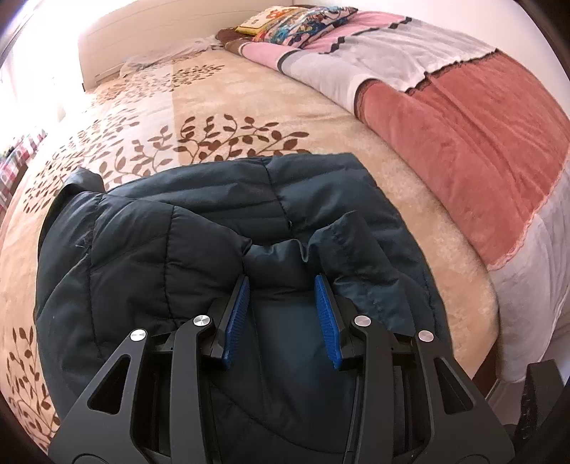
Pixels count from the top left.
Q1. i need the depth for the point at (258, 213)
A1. Approx. 13.7 cm.

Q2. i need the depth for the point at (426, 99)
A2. Approx. 32.1 cm.

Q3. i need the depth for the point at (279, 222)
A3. Approx. 13.6 cm.

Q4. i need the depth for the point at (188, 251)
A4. Approx. 10.3 cm.

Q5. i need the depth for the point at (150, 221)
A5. Approx. 10.1 cm.

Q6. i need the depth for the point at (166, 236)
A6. Approx. 10.2 cm.

